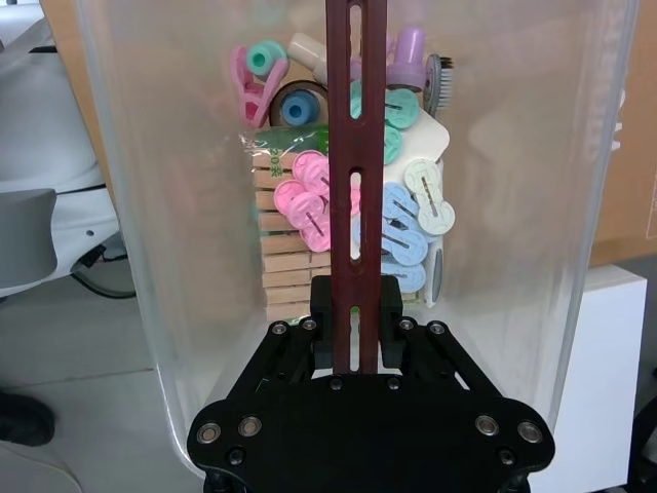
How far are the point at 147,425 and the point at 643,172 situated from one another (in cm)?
119.1

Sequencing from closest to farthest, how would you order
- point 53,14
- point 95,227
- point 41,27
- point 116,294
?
point 53,14 → point 41,27 → point 95,227 → point 116,294

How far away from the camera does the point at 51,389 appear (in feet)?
3.314

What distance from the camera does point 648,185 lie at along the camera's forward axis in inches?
17.23

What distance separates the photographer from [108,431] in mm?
1072

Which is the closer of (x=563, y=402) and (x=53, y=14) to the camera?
(x=53, y=14)

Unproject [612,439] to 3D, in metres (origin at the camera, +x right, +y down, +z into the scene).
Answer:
(0.366, 0.246, 0.512)

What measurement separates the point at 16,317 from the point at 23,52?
2.425 feet

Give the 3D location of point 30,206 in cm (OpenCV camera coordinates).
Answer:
(-26.9, -3.7, 36.3)

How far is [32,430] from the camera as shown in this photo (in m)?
0.983

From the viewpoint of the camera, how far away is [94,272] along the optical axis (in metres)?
0.920

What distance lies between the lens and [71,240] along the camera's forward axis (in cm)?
62.9

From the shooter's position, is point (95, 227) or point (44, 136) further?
point (95, 227)

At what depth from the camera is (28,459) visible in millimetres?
1073

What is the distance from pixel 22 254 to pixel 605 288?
0.585 metres

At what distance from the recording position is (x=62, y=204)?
19.95 inches

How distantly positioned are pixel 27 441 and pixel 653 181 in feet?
4.435
